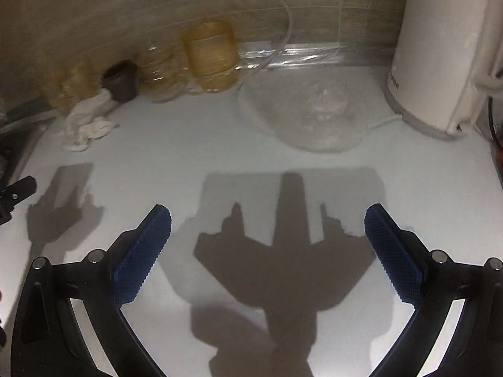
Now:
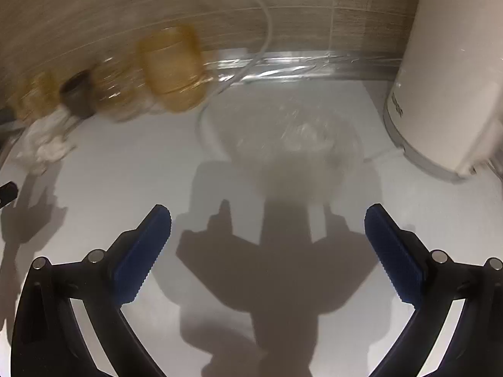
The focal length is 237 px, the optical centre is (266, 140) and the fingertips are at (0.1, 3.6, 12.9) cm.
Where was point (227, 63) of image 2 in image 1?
[254, 53]
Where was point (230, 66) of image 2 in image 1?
[256, 56]
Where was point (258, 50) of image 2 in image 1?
[280, 42]
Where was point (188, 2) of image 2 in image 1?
[222, 2]
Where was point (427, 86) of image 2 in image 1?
[415, 63]
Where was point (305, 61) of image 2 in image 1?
[320, 51]
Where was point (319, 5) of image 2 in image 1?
[329, 5]
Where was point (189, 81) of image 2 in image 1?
[226, 66]
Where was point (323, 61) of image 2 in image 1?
[334, 51]
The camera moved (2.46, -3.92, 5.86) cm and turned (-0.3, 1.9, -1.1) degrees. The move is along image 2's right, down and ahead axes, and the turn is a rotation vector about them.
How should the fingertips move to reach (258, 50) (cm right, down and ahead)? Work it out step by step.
In image 1: (280, 42)
Lens distortion: too large to triangulate
Depth by eye: about 30.6 cm
Right of the camera: about -1.2 cm
Down from the camera: about -12.3 cm
Offset = (right, down, depth) - fingertips = (-1.2, -12.3, 30.6) - (0.1, 3.6, 12.9) = (-1.3, -15.9, 17.7) cm
Between the fingers? no
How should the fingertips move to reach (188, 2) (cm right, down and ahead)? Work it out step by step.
In image 1: (222, 2)
Lens distortion: too large to triangulate
Depth by eye: about 25.1 cm
Right of the camera: about -9.9 cm
Down from the camera: about -17.5 cm
Offset = (right, down, depth) - fingertips = (-9.9, -17.5, 25.1) - (0.1, 3.6, 12.9) = (-10.0, -21.1, 12.2) cm
Between the fingers? no
